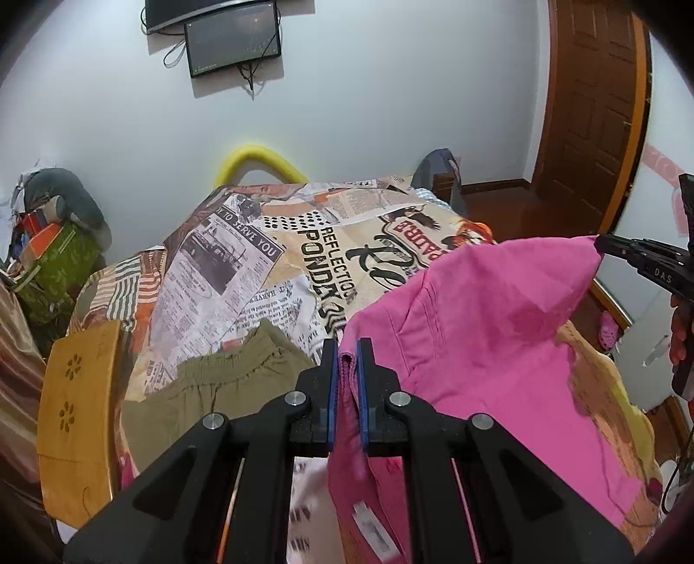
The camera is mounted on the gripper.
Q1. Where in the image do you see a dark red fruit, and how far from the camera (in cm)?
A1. This photo doesn't show any dark red fruit.

Q2. what is distance between the newspaper-print cover near (278, 260) and the spot at (297, 175)
Answer in a sentence.
A2. I'd say 95.6 centimetres.

